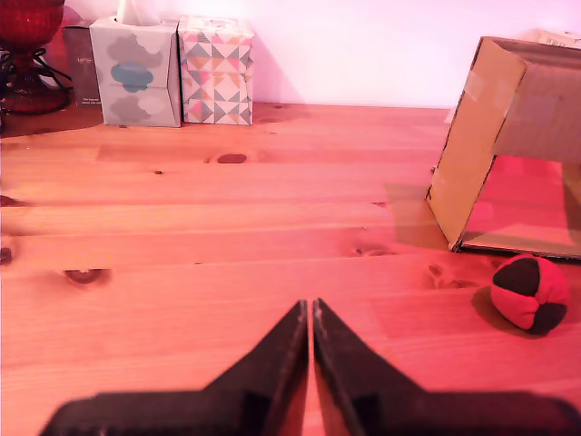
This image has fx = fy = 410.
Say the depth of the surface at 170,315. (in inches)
The surface at 170,315 sits about 11.7 in away.

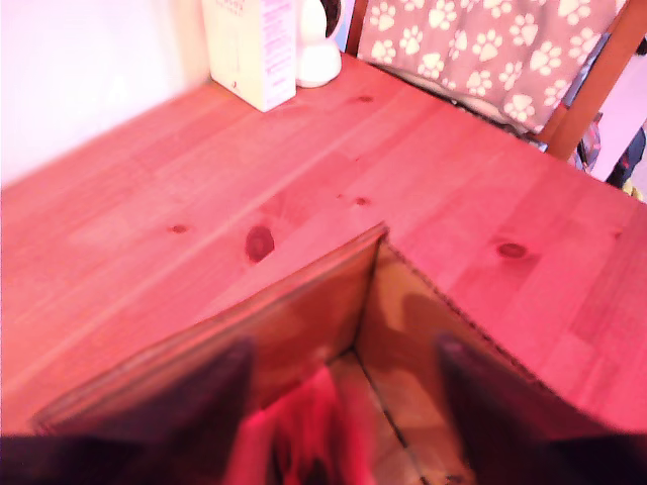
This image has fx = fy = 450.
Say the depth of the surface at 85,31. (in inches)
The surface at 85,31 sits about 16.6 in away.

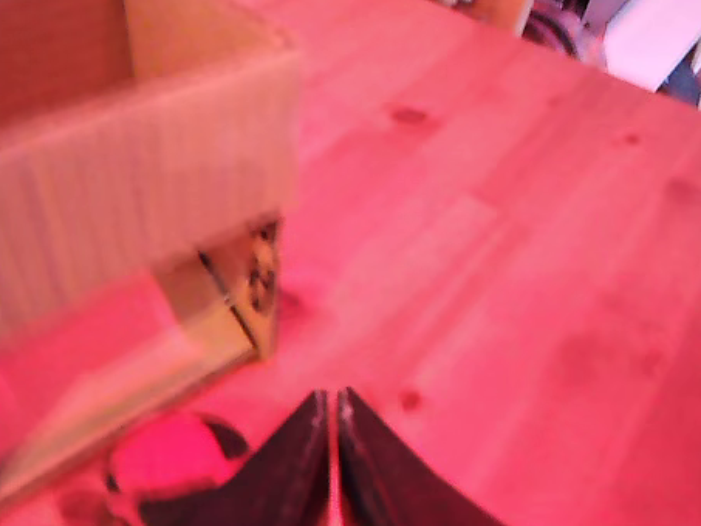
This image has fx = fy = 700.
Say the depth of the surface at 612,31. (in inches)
The surface at 612,31 sits about 47.8 in away.

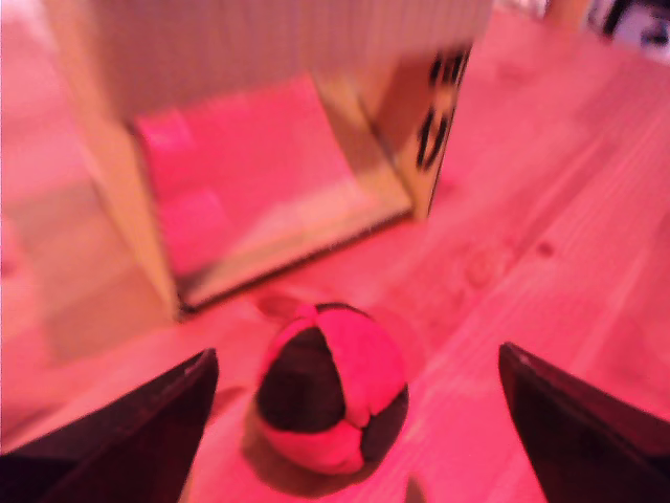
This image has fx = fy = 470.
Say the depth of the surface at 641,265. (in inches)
The surface at 641,265 sits about 10.5 in away.

